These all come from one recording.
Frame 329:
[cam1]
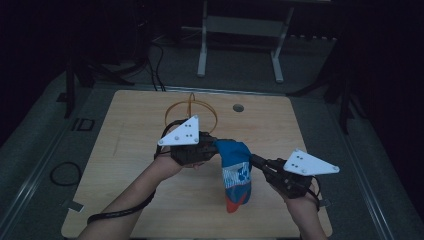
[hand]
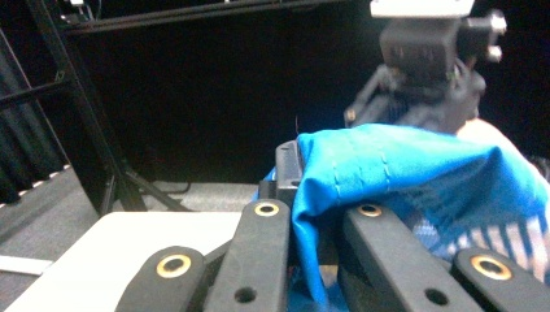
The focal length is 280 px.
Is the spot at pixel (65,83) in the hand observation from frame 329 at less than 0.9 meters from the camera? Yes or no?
no
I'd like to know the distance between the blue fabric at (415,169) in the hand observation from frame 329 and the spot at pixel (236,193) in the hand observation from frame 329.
A straight line from the blue fabric at (415,169) in the hand observation from frame 329 to the spot at pixel (236,193) in the hand observation from frame 329 would be 1.65 meters long.
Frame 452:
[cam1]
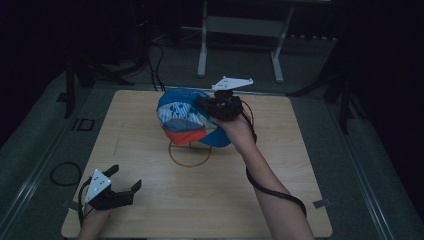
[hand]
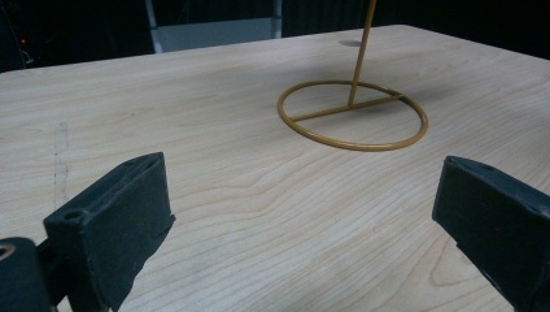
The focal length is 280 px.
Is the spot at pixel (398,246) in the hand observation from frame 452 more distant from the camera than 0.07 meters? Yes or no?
yes
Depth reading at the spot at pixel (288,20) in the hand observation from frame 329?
The spot at pixel (288,20) in the hand observation from frame 329 sits 1.17 meters from the camera.
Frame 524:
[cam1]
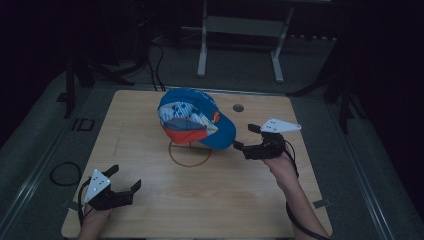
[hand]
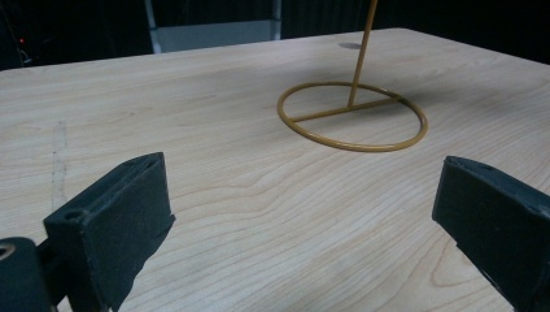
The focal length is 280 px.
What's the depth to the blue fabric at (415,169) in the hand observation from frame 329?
Looking through the camera, the blue fabric at (415,169) in the hand observation from frame 329 is about 0.07 meters away.
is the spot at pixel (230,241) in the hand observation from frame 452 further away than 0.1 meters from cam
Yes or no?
yes
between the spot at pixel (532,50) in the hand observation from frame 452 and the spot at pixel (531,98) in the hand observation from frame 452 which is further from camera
Ranking the spot at pixel (532,50) in the hand observation from frame 452 and the spot at pixel (531,98) in the hand observation from frame 452 by depth, the farther comes out as the spot at pixel (532,50) in the hand observation from frame 452.
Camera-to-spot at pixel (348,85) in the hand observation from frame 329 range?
Along the camera's viewing axis, the spot at pixel (348,85) in the hand observation from frame 329 is 1.26 meters out.
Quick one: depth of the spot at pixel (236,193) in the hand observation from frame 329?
The spot at pixel (236,193) in the hand observation from frame 329 lies at roughly 1.69 meters from the camera.
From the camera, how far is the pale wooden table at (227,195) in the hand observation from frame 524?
The range from the camera to the pale wooden table at (227,195) in the hand observation from frame 524 is 0.20 meters.
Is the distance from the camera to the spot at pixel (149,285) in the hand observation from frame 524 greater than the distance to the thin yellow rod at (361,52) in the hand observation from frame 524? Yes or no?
no
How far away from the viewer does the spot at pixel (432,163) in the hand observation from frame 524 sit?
Relative to the camera, the spot at pixel (432,163) in the hand observation from frame 524 sits at a depth of 0.24 meters.
